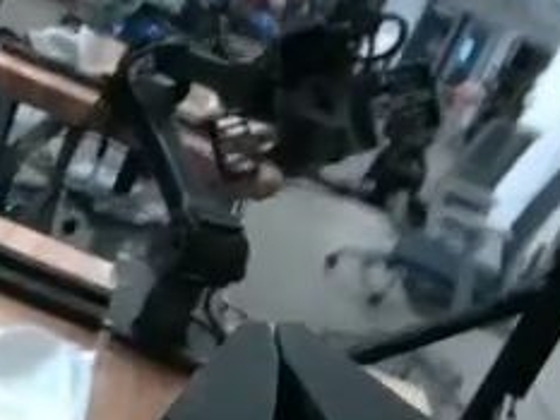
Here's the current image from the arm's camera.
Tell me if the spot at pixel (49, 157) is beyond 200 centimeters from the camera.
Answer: Yes
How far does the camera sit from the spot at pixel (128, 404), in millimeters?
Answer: I'd estimate 716 millimeters.
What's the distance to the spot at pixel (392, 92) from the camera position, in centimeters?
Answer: 65.0 centimeters or so.
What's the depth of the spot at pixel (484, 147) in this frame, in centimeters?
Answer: 334.3 centimeters.
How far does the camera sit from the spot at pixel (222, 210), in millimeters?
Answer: It's roughly 802 millimeters from the lens.
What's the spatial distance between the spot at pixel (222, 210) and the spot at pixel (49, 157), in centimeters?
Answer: 201.7 centimeters or so.
